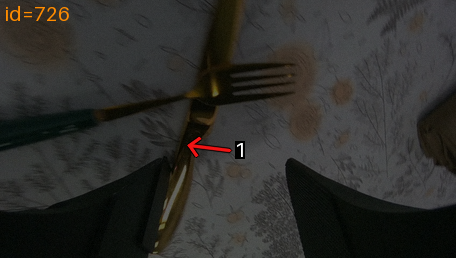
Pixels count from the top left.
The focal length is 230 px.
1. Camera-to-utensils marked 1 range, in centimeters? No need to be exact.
Roughly 15 cm.
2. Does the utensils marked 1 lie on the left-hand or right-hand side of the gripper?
Should be left.
